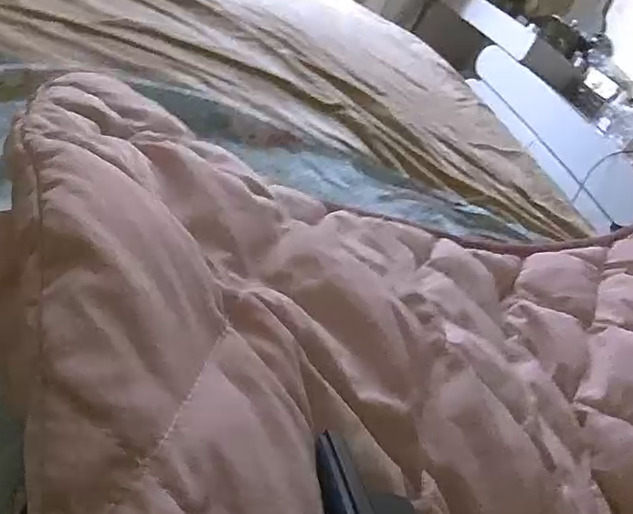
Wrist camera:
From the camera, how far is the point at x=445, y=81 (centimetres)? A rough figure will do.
about 134 centimetres

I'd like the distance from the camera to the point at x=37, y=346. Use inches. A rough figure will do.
about 3 inches

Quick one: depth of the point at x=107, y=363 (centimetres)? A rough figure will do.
about 9 centimetres

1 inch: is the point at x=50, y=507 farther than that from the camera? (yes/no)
yes

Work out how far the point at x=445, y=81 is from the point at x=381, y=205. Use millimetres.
about 883 millimetres

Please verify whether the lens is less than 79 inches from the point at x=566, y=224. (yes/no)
yes

